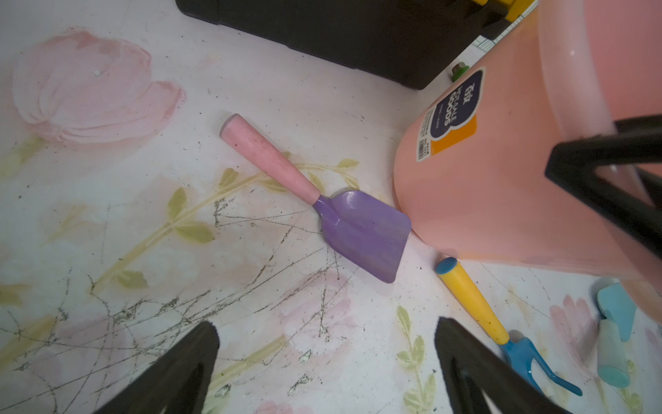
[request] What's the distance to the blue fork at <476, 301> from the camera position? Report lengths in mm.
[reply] 246
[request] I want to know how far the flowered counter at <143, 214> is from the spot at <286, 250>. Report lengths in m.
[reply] 0.115
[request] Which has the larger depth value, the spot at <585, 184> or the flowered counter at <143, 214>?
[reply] flowered counter at <143, 214>
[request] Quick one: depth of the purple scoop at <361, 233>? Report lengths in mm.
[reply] 236
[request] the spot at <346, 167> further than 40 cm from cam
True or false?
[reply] false
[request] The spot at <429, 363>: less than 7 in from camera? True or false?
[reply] false
